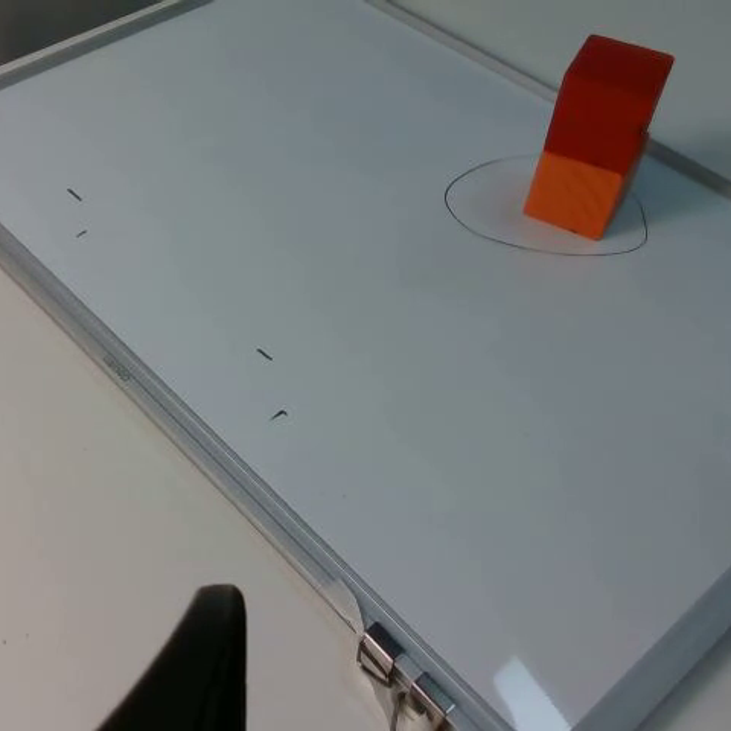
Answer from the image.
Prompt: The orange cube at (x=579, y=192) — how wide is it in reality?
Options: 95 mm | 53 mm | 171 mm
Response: 53 mm

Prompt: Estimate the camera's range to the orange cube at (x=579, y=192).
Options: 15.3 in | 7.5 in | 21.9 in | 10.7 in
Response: 21.9 in

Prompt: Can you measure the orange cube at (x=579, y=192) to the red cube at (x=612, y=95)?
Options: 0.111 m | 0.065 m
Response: 0.065 m

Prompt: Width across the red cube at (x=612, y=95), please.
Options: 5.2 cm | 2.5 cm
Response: 5.2 cm

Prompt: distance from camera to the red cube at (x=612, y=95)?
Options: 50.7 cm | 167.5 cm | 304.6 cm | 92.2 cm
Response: 50.7 cm

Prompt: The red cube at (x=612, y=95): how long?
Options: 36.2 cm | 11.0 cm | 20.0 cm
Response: 11.0 cm

